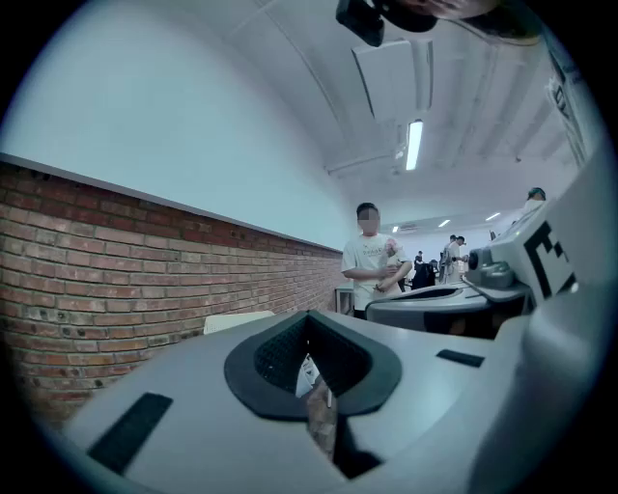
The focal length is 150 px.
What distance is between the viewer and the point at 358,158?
82.02 inches

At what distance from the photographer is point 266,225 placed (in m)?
0.981

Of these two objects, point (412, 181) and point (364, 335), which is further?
point (412, 181)

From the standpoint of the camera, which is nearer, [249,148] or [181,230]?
[181,230]

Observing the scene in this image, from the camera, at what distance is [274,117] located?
1.126m

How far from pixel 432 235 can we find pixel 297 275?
194.68 inches

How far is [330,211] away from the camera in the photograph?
87.48 inches

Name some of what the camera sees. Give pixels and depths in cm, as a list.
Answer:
- basket (239,319): 70.2 cm

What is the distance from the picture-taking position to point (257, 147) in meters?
0.917

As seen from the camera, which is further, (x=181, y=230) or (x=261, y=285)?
(x=261, y=285)

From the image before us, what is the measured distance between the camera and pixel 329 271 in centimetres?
230.0

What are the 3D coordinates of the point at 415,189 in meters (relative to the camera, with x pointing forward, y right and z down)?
(3.008, 2.711, -1.363)

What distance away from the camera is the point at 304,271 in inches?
63.60

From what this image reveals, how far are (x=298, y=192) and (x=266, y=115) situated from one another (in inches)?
31.39

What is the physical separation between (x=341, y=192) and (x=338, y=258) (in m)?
1.445

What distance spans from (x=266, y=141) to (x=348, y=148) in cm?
193.0

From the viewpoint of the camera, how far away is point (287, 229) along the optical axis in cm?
118.6

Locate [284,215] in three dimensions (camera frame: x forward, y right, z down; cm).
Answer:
(116.8, -18.6, -23.3)
